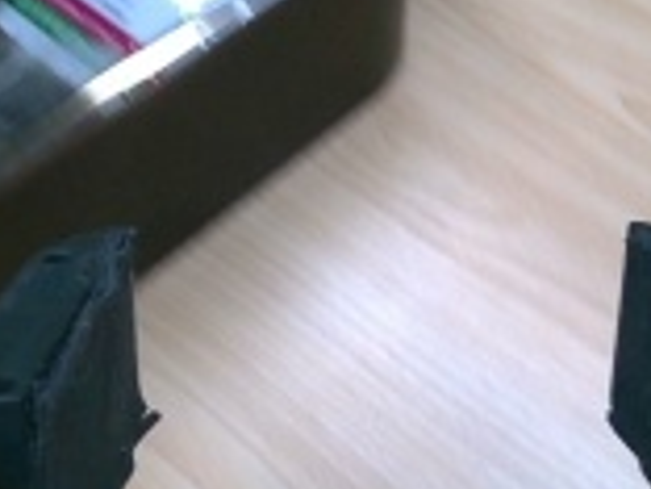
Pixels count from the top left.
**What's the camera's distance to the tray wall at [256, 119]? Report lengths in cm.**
23.9 centimetres

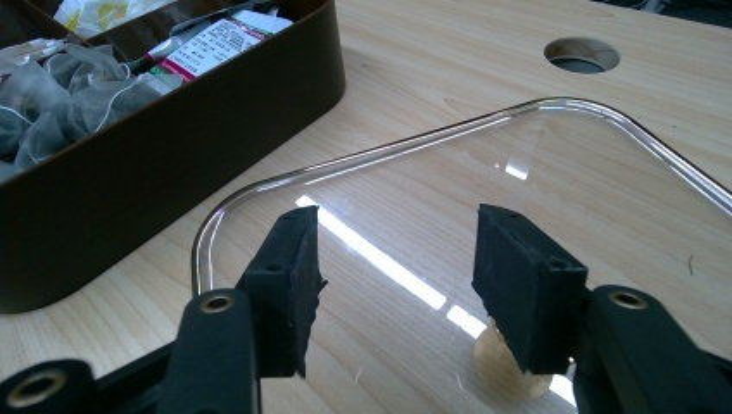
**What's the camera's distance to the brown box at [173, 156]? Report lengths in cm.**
18.3 centimetres

